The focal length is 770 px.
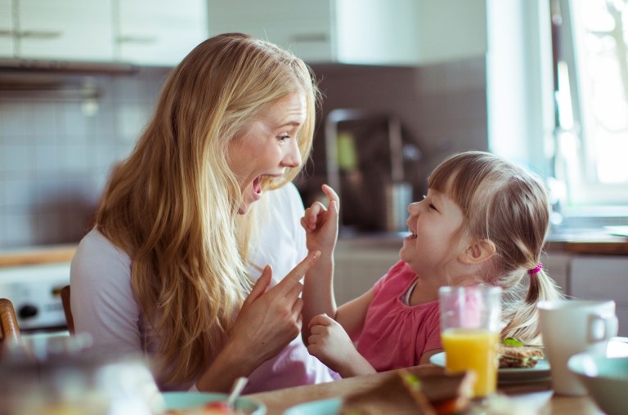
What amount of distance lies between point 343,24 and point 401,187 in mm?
782

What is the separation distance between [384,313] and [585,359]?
0.73 m

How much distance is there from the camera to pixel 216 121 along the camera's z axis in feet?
4.91

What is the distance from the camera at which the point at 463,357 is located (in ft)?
3.09

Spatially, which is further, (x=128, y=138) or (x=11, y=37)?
(x=128, y=138)

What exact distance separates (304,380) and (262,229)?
362 millimetres

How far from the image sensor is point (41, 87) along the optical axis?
11.5ft

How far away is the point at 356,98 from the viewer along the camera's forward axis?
3949mm

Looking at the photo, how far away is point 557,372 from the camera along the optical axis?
3.33 ft

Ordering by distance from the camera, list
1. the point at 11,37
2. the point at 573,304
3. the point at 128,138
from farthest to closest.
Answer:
the point at 128,138 → the point at 11,37 → the point at 573,304

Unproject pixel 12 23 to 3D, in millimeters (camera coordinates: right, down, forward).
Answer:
(-1245, -762, 3184)

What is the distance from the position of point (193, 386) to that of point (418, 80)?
99.7 inches

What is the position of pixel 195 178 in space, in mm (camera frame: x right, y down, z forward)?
(-230, -56, 1490)

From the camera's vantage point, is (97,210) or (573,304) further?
(97,210)

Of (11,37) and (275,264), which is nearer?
(275,264)

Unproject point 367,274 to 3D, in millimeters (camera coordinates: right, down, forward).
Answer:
(215, 267, 3092)

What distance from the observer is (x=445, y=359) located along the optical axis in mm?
1091

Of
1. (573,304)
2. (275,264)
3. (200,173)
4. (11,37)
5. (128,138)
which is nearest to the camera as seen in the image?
(573,304)

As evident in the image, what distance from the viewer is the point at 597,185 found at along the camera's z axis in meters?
3.30

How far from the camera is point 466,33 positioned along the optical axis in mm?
3369

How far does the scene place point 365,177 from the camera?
3.83 m

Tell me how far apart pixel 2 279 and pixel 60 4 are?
3.95 ft

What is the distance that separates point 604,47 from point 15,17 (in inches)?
96.7
